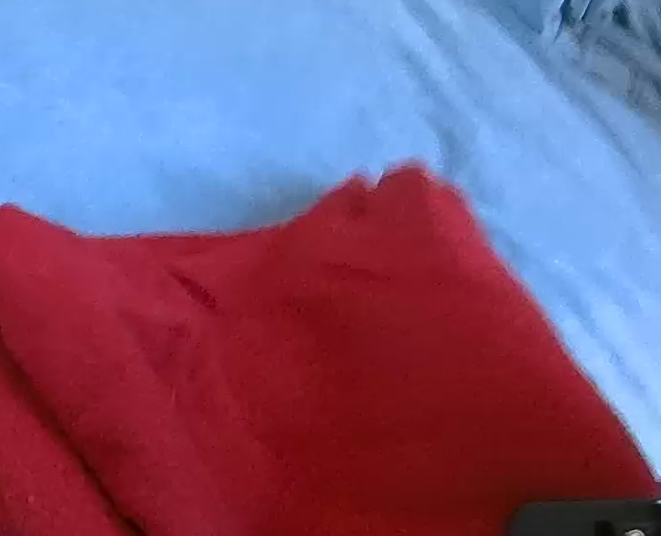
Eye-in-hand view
Prompt: Please report the distance between the lens and the spot at (548, 210).
(a) 73.7 cm (b) 41.5 cm (c) 23.4 cm (d) 13.2 cm
Response: b

Prompt: Please report the distance between the lens and the spot at (91, 86).
(a) 20.6 cm (b) 13.8 cm (c) 30.8 cm (d) 46.0 cm
Response: c

Prompt: Please report the distance between the lens and the spot at (583, 271).
(a) 27.1 cm (b) 39.0 cm
Response: b

